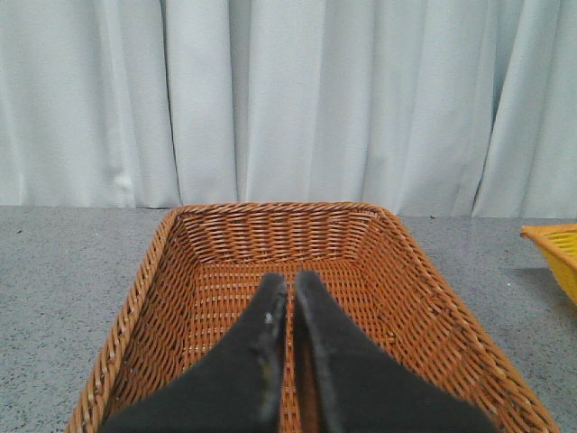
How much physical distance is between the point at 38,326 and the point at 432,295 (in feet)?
1.088

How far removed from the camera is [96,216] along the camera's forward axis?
0.603m

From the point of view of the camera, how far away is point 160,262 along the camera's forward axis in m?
0.378

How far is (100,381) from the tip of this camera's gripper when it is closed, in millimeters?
175

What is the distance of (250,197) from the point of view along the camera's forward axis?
0.639m

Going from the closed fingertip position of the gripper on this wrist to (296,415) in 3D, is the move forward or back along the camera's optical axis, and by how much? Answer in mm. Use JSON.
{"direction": "forward", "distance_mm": 181}

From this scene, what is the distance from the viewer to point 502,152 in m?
0.615

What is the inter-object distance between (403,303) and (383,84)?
34.4cm

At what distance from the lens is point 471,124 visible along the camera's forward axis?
591 millimetres

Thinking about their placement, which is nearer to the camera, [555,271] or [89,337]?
[89,337]

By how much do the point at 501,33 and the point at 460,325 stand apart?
422 millimetres

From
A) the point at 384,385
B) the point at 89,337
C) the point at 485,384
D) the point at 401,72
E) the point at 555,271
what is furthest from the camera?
the point at 401,72

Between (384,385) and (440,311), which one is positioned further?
(440,311)

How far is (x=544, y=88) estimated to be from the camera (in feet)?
1.978

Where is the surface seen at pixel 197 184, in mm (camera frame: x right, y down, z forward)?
(-128, -20, 622)

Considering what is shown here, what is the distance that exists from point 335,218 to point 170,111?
26.5 centimetres

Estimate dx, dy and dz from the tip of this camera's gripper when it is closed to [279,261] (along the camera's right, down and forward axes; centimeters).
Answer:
(-1.0, 3.5, 36.4)

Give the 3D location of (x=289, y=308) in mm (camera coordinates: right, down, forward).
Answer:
(0, 25, 102)

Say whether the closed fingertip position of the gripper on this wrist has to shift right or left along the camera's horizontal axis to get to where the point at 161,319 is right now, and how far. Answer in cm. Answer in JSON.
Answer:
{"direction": "left", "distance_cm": 9.6}

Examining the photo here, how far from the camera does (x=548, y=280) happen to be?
0.499 metres

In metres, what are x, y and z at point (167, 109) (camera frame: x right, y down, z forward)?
(-0.158, -0.115, 0.579)

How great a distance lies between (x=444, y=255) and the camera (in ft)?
1.782

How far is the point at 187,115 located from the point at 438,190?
14.18 inches

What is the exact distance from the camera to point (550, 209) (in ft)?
2.224

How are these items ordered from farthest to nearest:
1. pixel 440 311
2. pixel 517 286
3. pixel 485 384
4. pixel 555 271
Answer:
pixel 517 286, pixel 555 271, pixel 440 311, pixel 485 384

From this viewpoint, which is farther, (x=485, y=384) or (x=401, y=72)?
(x=401, y=72)

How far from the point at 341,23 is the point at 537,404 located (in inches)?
17.95
